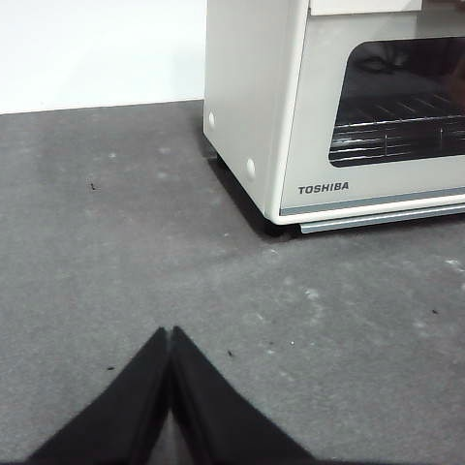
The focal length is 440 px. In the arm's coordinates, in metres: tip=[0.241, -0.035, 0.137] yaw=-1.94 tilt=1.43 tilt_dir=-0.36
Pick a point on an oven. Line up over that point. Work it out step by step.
Oven: pixel (338, 104)
Where the gripper would land: below the image
Error right in the image ≈ 0.116 m
Error up in the image ≈ 0.214 m
Image right, in the arm's axes = (cos(yaw), sin(yaw)) = (cos(-1.94), sin(-1.94)) = (-0.361, -0.933)
Image up, in the arm's axes = (-sin(yaw), cos(yaw)) = (0.933, -0.361)
Move = error right * image right + error up * image up = 0.116 * (-0.361, -0.933) + 0.214 * (0.933, -0.361) = (0.158, -0.185) m
Goal = tip + move = (0.241, -0.035) + (0.158, -0.185) = (0.399, -0.220) m
Distance to move = sqrt(0.158^2 + (-0.185)^2) = 0.243 m
Lined up before moving (within 0.02 m)? 0.243 >= 0.02, so no
